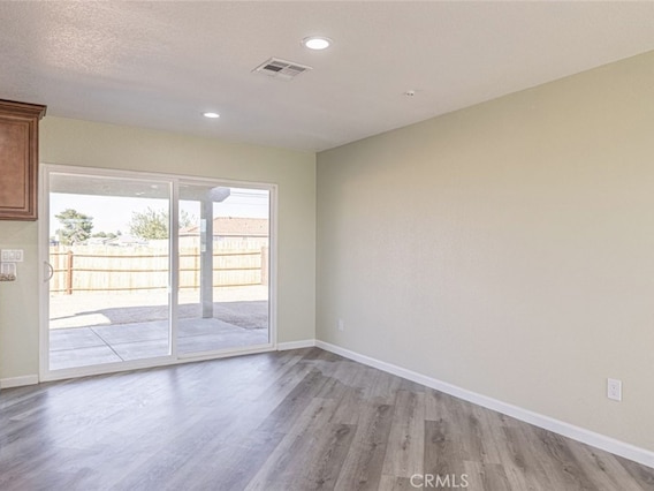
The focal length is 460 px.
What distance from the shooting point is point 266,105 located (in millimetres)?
4053

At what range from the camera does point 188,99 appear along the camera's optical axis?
3.91 metres

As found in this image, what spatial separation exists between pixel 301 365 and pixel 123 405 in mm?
1861

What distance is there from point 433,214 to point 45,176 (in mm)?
3750

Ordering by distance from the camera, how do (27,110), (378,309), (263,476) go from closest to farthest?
(263,476)
(27,110)
(378,309)

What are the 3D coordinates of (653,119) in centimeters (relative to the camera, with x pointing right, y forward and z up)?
(201, 278, 78)

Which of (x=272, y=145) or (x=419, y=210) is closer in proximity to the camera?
(x=419, y=210)

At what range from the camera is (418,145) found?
178 inches

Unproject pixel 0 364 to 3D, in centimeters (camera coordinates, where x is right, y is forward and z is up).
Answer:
(-299, 432, -109)

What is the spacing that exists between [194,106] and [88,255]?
1.98m

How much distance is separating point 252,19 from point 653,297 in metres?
2.86

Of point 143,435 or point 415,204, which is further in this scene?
point 415,204

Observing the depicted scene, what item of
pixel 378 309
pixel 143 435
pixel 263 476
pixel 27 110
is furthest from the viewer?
pixel 378 309

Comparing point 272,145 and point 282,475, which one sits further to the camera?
point 272,145

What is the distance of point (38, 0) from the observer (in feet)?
7.68

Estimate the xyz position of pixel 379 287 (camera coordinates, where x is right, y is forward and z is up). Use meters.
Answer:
(0.58, 5.04, -0.46)

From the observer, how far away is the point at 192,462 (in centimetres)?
287

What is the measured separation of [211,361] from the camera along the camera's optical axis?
17.4 ft

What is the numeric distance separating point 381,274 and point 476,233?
1.34m

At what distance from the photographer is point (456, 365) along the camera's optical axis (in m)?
4.10

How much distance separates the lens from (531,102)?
348cm

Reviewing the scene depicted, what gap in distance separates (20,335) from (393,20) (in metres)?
4.32

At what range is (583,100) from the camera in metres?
3.14
